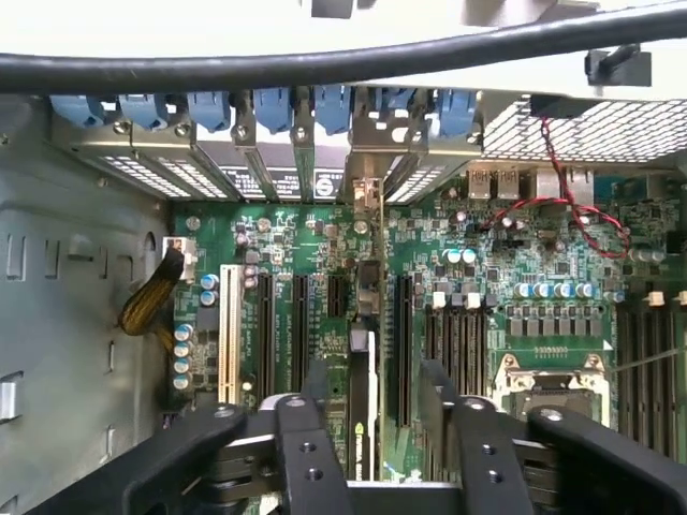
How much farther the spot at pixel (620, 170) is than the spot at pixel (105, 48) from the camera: 0.142m.
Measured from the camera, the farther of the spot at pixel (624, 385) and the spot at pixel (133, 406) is the spot at pixel (624, 385).
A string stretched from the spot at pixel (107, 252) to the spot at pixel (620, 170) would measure 0.276m.
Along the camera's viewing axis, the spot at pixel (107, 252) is 0.187m out.
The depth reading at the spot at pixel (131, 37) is 0.101m.
